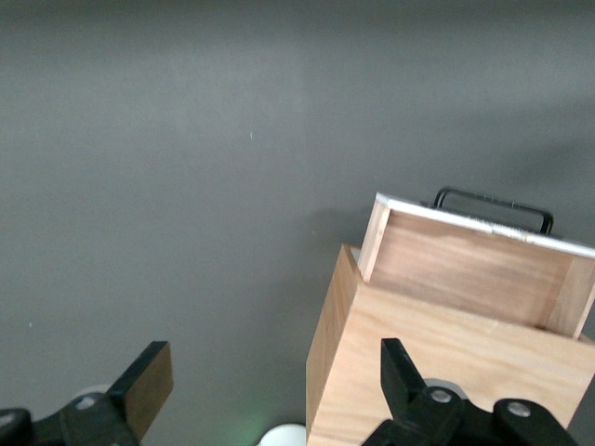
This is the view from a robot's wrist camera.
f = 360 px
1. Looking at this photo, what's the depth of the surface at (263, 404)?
approx. 0.743 m
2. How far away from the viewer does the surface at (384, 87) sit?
approx. 0.601 m
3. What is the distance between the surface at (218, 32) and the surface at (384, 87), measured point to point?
approx. 0.287 m
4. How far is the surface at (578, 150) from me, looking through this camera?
approx. 0.616 m
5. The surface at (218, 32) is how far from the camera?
approx. 0.587 m
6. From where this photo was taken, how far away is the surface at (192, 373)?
approx. 0.730 m
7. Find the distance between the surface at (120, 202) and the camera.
approx. 0.653 m
